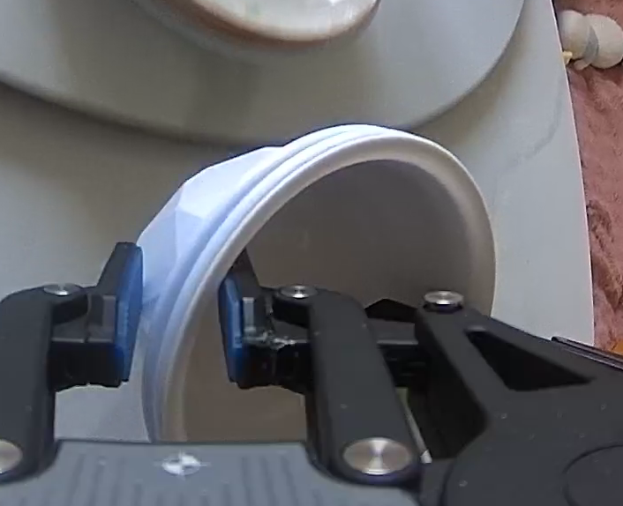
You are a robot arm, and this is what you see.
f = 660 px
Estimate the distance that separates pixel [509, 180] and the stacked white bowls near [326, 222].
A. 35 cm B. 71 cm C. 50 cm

A. 35 cm

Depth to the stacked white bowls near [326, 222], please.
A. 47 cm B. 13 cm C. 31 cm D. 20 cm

D. 20 cm

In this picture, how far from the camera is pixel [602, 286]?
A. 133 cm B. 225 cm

A. 133 cm

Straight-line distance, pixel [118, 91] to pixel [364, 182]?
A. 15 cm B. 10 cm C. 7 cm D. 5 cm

A. 15 cm

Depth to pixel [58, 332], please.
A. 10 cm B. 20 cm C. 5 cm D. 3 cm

A. 10 cm

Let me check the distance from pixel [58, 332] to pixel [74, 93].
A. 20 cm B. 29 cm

A. 20 cm

